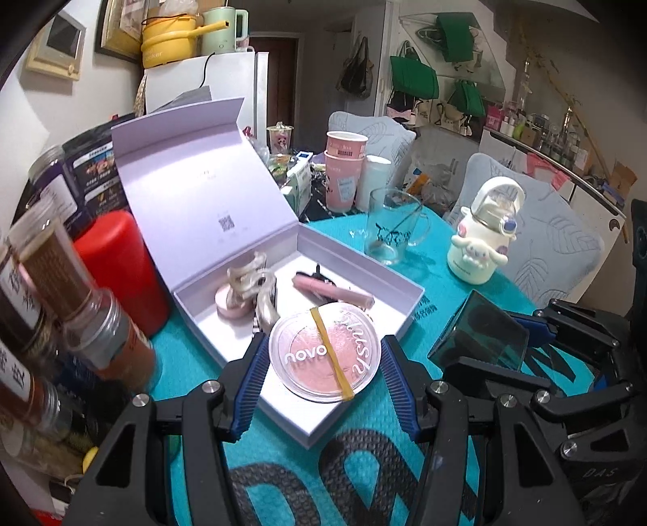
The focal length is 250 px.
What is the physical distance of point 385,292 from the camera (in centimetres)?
33.6

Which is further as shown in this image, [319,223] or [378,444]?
[319,223]

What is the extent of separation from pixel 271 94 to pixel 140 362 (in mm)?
4041

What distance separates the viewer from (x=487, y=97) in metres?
1.596

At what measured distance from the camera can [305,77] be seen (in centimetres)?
273.6

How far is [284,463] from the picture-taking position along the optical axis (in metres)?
0.182

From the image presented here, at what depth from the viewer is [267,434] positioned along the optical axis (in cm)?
20.4

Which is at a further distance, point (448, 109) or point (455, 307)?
point (448, 109)

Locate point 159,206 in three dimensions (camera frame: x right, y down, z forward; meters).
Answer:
(-0.212, -0.087, 0.263)

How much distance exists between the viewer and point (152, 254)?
9.81 inches

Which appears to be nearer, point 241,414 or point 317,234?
point 241,414

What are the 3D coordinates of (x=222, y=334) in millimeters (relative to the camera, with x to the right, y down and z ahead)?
(-124, 76, 285)

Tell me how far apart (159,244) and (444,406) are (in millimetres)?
317

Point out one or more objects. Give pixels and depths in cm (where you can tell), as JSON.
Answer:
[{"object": "round pink blush compact", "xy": [324, 355], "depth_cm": 11.1}, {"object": "pink tube", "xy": [332, 289], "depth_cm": 30.7}, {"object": "glass mug", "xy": [390, 227]}, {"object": "white Cinnamoroll bottle", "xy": [483, 239], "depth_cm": 32.6}, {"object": "red canister", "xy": [121, 267], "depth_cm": 20.5}, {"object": "open lilac gift box", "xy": [388, 279], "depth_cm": 32.3}]

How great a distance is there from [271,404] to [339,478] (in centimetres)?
10.4

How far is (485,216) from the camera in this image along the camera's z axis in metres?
0.315

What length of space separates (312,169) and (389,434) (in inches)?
26.86

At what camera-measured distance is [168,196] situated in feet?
0.897
